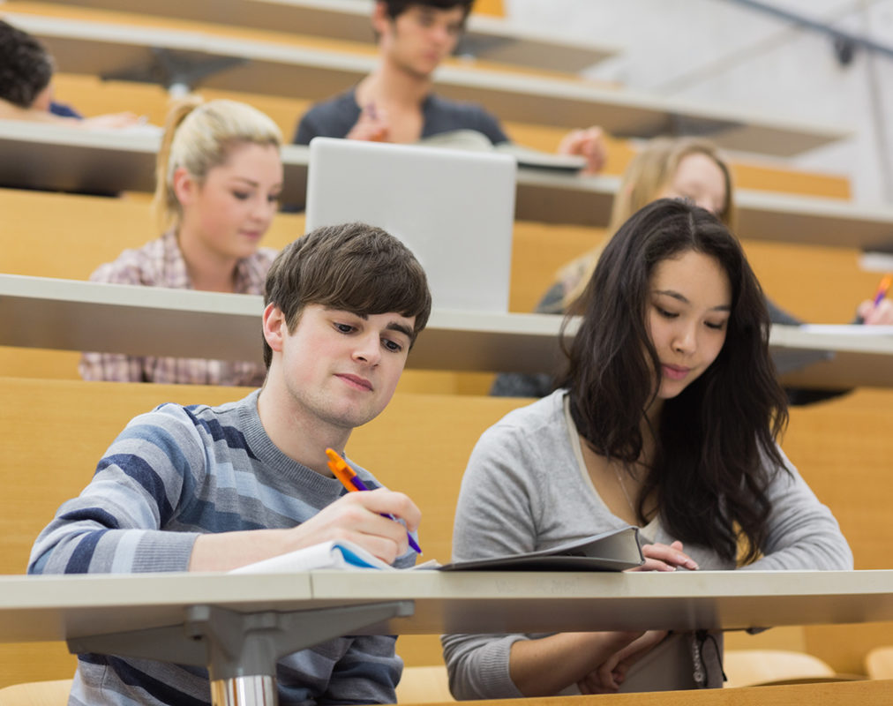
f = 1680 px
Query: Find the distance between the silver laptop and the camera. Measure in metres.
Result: 2.91
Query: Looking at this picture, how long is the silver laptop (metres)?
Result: 0.40
